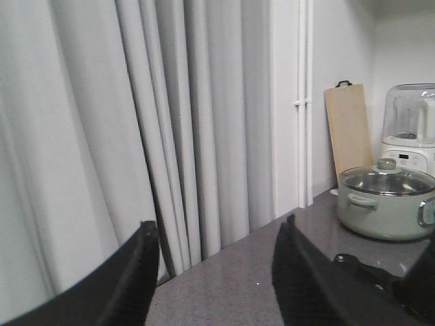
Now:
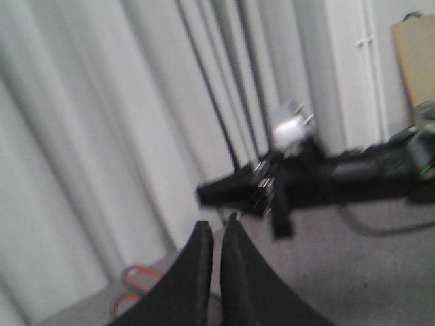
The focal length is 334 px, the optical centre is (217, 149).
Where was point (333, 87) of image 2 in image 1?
[270, 143]
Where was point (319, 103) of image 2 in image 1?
[256, 157]
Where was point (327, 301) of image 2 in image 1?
out of view
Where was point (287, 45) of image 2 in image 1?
[231, 96]
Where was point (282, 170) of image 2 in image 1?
moved
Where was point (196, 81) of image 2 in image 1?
[131, 124]
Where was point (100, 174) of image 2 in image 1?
out of view
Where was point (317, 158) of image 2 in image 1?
moved
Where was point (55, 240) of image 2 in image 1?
out of view
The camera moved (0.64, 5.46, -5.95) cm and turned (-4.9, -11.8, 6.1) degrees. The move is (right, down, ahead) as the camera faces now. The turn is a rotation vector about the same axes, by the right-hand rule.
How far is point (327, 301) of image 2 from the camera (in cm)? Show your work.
Same point in image 1: out of view, so can't triangulate
Depth ≈ 54.0 cm
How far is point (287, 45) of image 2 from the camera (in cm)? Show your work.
Same point in image 1: (231, 96)
Lens distortion: small
Without the rotation = (231, 96) rotated by (4.9, 11.8, -6.1) degrees = (295, 59)
Shift in y = 59 − 45 = 14 px
Pixels from centre = 59 − 149 = -90 px
Depth = (focal length × move down − pixels from centre × move ahead) ÷ shift = (334 × 5.46 − (-90) × (-5.95)) ÷ 14 = (1823.64 − 535.5) ÷ 14 = 1288.14 ÷ 14 = 92.0 cm
